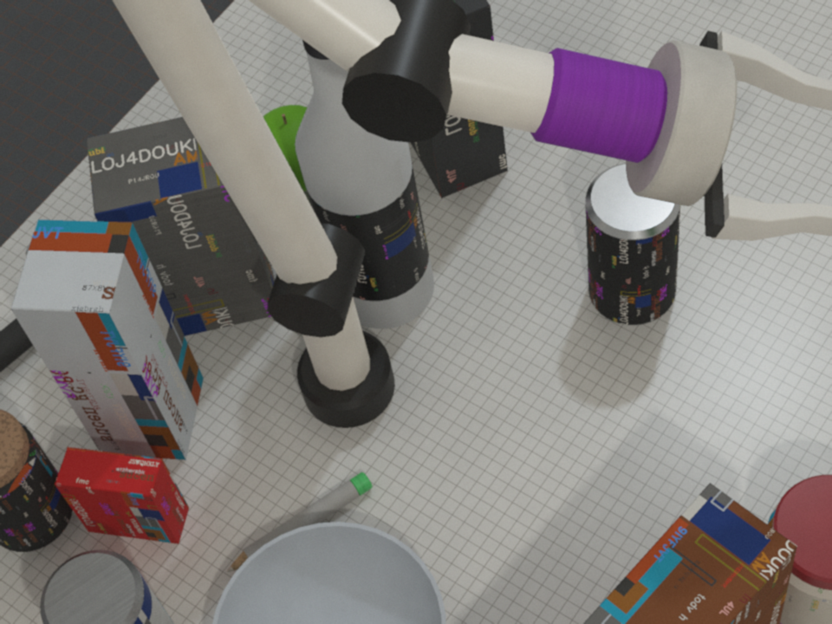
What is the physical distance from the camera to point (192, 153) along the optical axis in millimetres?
1092

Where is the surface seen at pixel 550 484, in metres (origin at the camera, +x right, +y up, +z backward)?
(0.096, -0.122, -1.117)

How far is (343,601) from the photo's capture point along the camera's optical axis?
3.549 feet

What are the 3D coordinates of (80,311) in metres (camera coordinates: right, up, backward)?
(-0.212, 0.000, -0.990)

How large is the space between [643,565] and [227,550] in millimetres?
374

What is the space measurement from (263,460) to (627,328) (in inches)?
11.39

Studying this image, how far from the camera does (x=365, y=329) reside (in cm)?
120.3

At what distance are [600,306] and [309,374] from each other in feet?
0.73

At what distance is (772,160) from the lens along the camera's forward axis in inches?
48.98

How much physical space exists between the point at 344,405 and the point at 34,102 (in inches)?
52.65

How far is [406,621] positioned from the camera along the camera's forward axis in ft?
3.48

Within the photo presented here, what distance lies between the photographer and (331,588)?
1083 millimetres

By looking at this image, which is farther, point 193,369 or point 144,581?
point 193,369

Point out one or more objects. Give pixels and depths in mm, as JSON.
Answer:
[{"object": "marker", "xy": [311, 514], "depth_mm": 1110}]

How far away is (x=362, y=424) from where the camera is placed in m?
1.15

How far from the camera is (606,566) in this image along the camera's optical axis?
3.541 feet

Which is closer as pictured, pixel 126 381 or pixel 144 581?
pixel 144 581
